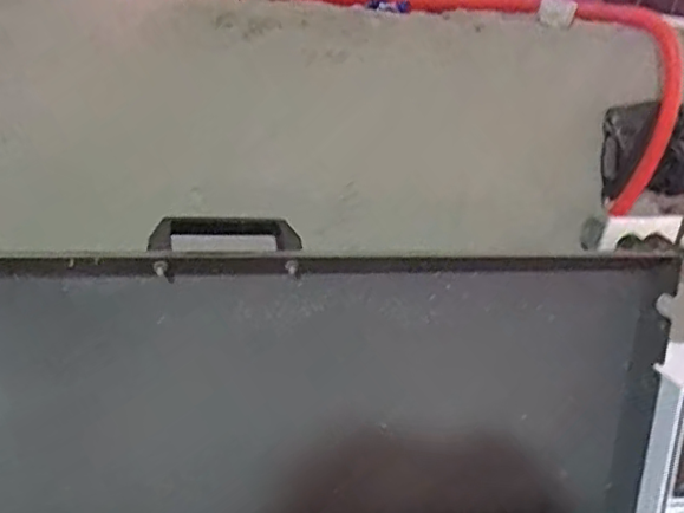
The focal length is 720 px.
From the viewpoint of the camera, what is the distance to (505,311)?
73.8 centimetres

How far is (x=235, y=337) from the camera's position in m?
0.65

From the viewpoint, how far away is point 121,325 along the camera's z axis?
0.61m

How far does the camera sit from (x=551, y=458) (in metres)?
0.78

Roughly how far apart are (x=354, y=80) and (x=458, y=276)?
238 mm

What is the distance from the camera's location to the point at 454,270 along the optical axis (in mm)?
709

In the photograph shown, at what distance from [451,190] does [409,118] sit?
11.7cm

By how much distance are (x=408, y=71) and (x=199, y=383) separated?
405 millimetres

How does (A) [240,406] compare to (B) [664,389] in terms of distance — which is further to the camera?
(B) [664,389]

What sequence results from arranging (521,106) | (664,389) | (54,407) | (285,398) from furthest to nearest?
(521,106) > (664,389) > (285,398) > (54,407)

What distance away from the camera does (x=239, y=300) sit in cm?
63.1

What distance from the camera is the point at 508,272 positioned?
28.57 inches

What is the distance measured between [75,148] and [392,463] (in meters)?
0.45

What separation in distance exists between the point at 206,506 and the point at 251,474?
5.1 cm

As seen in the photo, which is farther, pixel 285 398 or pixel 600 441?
pixel 600 441

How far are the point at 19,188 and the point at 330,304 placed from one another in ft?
1.05

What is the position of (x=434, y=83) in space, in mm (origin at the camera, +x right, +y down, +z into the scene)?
(103, -195, 810)

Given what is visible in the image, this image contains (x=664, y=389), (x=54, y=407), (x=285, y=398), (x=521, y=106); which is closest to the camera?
(x=54, y=407)

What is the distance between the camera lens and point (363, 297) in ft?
2.22

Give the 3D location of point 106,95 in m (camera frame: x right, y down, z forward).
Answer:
(-0.226, -0.155, 0.680)

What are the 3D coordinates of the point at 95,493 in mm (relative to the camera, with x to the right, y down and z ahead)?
(-227, 217, 649)

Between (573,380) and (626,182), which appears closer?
(573,380)

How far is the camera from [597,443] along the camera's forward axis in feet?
2.56
